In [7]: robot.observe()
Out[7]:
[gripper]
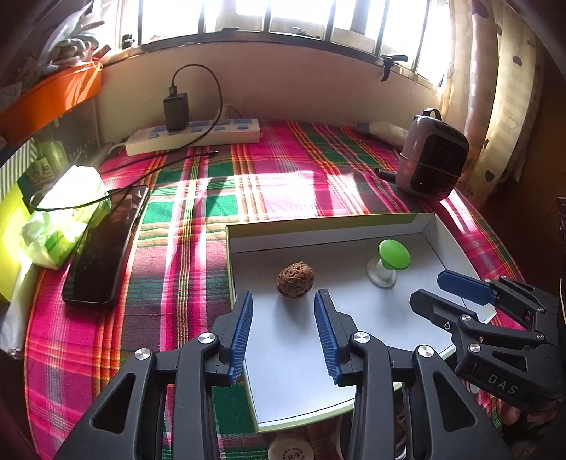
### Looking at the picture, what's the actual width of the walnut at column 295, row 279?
Around 0.029 metres.

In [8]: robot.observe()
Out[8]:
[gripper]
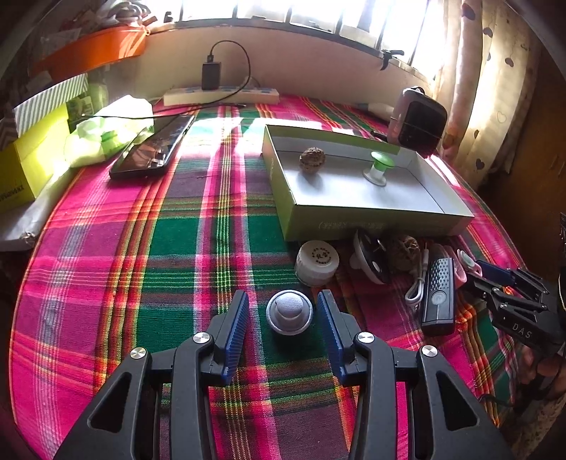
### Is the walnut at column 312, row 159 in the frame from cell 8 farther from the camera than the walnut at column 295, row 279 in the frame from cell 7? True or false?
True.

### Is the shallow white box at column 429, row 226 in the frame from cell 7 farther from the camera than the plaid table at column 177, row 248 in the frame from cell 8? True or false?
True.

